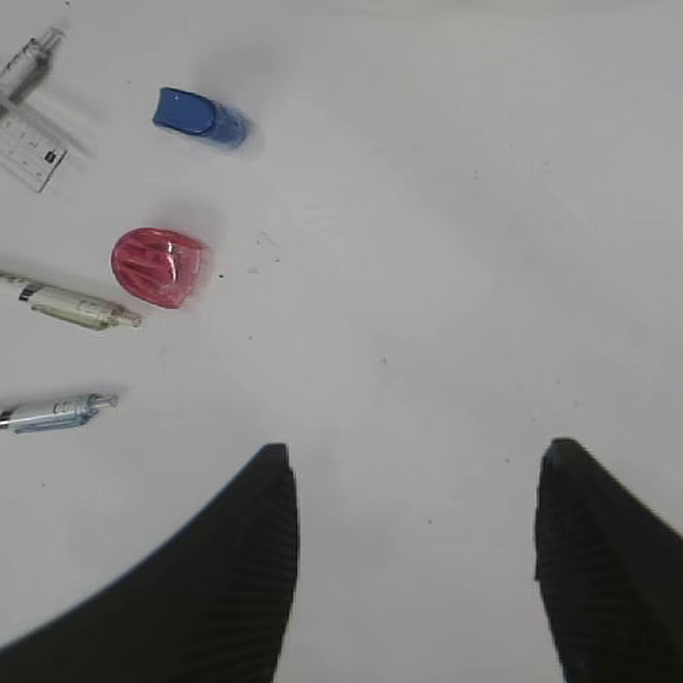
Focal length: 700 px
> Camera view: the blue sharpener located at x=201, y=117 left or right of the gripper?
The answer is left.
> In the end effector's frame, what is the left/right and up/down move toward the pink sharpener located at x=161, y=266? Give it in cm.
It's 12.2 centimetres left and 5.0 centimetres down in the gripper's frame.
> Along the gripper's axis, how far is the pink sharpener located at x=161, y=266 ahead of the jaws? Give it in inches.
The pink sharpener located at x=161, y=266: 9.2 inches.
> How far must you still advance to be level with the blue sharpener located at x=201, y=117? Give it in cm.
23.5 centimetres along the approach axis.
